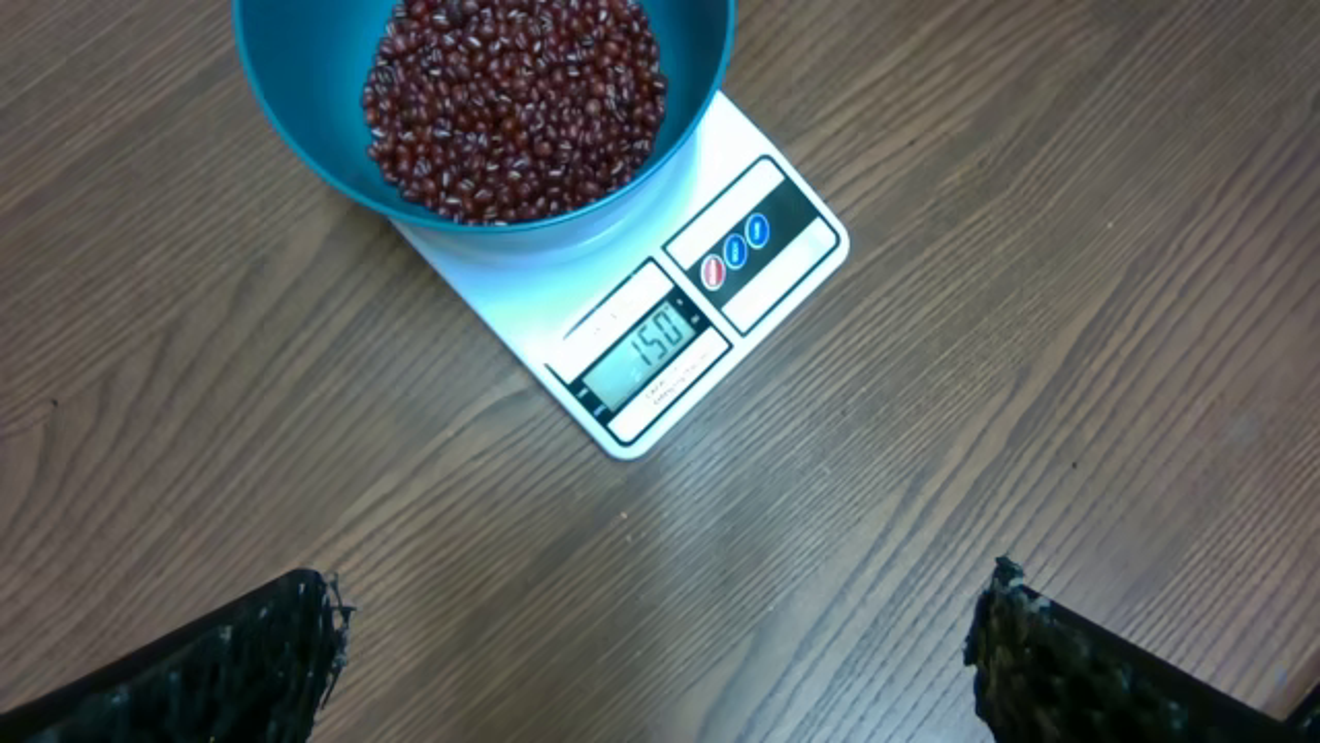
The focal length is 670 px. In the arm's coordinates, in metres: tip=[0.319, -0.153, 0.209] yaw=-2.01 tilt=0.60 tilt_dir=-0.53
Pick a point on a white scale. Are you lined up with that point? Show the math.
White scale: pixel (630, 298)
Spot straight below the gripper: (632, 511)
Offset right in the picture: about -0.004 m
Offset up in the picture: about 0.094 m
Picture right, in the arm's axes = (cos(yaw), sin(yaw)) = (cos(-2.01), sin(-2.01)) = (-0.425, -0.905)
Picture up, in the arm's axes = (-sin(yaw), cos(yaw)) = (0.905, -0.425)
Move = offset right * picture right + offset up * picture up = -0.004 * (-0.425, -0.905) + 0.094 * (0.905, -0.425) = (0.087, -0.036) m
Goal = tip + move = (0.319, -0.153) + (0.087, -0.036) = (0.406, -0.189) m
Distance to move = sqrt(0.087^2 + (-0.036)^2) = 0.094 m
Lined up (within 0.02 m)? 0.094 >= 0.02, so no
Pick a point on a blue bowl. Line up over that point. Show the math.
Blue bowl: pixel (310, 40)
Spot straight below the gripper: (632, 511)
Offset right in the picture: about -0.124 m
Offset up in the picture: about 0.177 m
Picture right, in the arm's axes = (cos(yaw), sin(yaw)) = (cos(-2.01), sin(-2.01)) = (-0.425, -0.905)
Picture up, in the arm's axes = (-sin(yaw), cos(yaw)) = (0.905, -0.425)
Move = offset right * picture right + offset up * picture up = -0.124 * (-0.425, -0.905) + 0.177 * (0.905, -0.425) = (0.213, 0.037) m
Goal = tip + move = (0.319, -0.153) + (0.213, 0.037) = (0.532, -0.116) m
Distance to move = sqrt(0.213^2 + 0.037^2) = 0.216 m
Lined up already (within 0.02 m)? 0.216 >= 0.02, so no
